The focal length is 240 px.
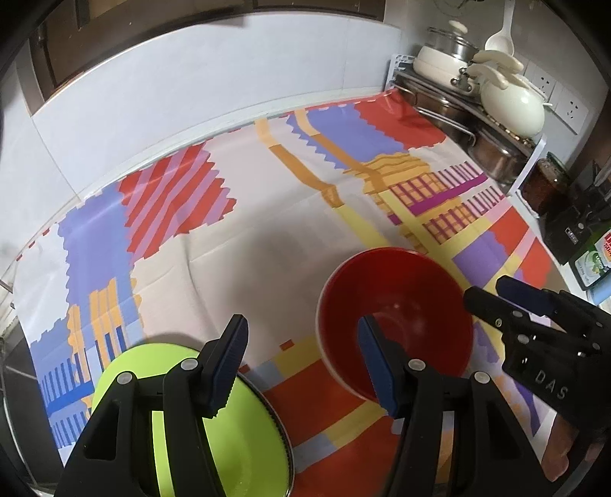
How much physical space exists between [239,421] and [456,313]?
7.98 inches

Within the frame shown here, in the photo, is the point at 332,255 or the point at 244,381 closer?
the point at 244,381

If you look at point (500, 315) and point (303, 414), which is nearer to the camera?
point (500, 315)

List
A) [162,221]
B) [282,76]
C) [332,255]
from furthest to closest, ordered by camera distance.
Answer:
[282,76]
[162,221]
[332,255]

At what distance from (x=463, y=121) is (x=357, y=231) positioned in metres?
0.422

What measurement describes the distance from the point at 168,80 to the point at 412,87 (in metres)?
0.499

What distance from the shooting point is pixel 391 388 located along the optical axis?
0.066 metres

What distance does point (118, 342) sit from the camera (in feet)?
0.672

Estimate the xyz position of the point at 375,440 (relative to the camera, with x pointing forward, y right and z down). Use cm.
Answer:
(16.5, 6.9, 16.9)

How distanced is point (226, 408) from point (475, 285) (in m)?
0.321

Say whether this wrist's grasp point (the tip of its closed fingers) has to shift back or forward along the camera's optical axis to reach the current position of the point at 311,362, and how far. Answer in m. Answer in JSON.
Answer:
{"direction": "forward", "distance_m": 0.079}

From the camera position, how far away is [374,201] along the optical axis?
31.6 centimetres

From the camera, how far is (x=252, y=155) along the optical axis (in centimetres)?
37.0

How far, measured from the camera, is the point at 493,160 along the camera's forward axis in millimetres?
354

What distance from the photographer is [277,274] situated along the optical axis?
0.256 metres

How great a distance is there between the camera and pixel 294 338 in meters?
0.221

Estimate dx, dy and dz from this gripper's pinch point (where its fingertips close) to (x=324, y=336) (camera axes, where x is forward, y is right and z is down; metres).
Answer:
(0.014, 0.014, 0.014)

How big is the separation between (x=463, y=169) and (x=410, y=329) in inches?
15.76

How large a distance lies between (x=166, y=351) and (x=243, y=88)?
1.355 feet

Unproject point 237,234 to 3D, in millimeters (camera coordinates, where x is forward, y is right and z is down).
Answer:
(283, -81, -32)

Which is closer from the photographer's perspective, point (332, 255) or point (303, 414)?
point (303, 414)

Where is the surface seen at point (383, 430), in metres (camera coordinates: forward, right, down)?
(0.170, 0.077, 0.162)

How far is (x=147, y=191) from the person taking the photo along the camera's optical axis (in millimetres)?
327

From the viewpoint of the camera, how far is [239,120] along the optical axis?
0.363 m

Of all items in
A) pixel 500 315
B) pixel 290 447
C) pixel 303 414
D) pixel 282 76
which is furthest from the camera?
pixel 282 76

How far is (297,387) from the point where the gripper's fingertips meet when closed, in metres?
0.107

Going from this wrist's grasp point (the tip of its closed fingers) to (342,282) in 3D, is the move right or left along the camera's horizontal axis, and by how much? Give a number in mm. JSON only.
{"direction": "right", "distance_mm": 30}
